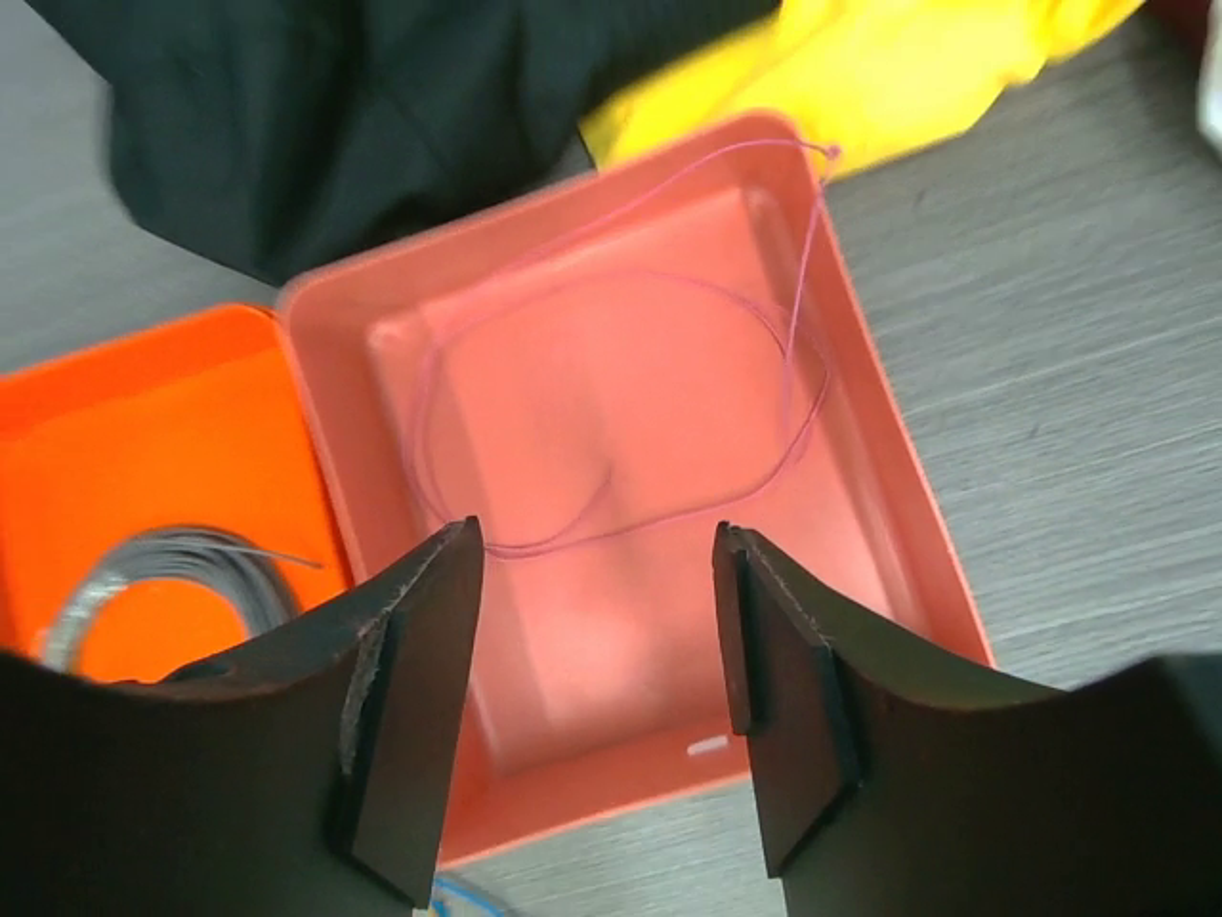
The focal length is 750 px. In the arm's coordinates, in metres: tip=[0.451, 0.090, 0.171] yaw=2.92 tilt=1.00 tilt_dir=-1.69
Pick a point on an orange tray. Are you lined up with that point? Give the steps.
Orange tray: at (172, 440)
Going straight down, the gripper lands at: (667, 545)
Error right in the image ≈ -0.215 m
Error up in the image ≈ 0.045 m
Image right, in the arm's axes = (cos(yaw), sin(yaw)) = (cos(2.92), sin(2.92)) = (-0.976, 0.220)
Image up, in the arm's axes = (-sin(yaw), cos(yaw)) = (-0.220, -0.976)
Move = error right · image right + error up · image up = -0.215 · (-0.976, 0.220) + 0.045 · (-0.220, -0.976) = (0.200, -0.091) m
Goal = tip + move = (0.451, 0.090) + (0.200, -0.091) = (0.651, -0.001) m
Distance to move = √(0.200² + (-0.091)²) = 0.220 m
Lined up (within 0.02 m)? 0.220 ≥ 0.02, so no
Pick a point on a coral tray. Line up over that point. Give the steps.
Coral tray: at (631, 669)
Going straight down, the gripper lands at: (667, 545)
Error right in the image ≈ -0.015 m
Error up in the image ≈ -0.047 m
Image right, in the arm's axes = (cos(yaw), sin(yaw)) = (cos(2.92), sin(2.92)) = (-0.976, 0.220)
Image up, in the arm's axes = (-sin(yaw), cos(yaw)) = (-0.220, -0.976)
Move = error right · image right + error up · image up = -0.015 · (-0.976, 0.220) + (-0.047) · (-0.220, -0.976) = (0.025, 0.043) m
Goal = tip + move = (0.451, 0.090) + (0.025, 0.043) = (0.476, 0.133) m
Distance to move = √(0.025² + 0.043²) = 0.050 m
Lined up already (within 0.02 m)? 0.050 ≥ 0.02, so no
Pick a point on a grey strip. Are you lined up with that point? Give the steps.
Grey strip: at (134, 574)
Going straight down, the gripper lands at: (667, 545)
Error right in the image ≈ -0.227 m
Error up in the image ≈ -0.013 m
Image right, in the arm's axes = (cos(yaw), sin(yaw)) = (cos(2.92), sin(2.92)) = (-0.976, 0.220)
Image up, in the arm's axes = (-sin(yaw), cos(yaw)) = (-0.220, -0.976)
Move = error right · image right + error up · image up = -0.227 · (-0.976, 0.220) + (-0.013) · (-0.220, -0.976) = (0.224, -0.037) m
Goal = tip + move = (0.451, 0.090) + (0.224, -0.037) = (0.675, 0.053) m
Distance to move = √(0.224² + (-0.037)²) = 0.227 m
Lined up (within 0.02 m)? 0.227 ≥ 0.02, so no
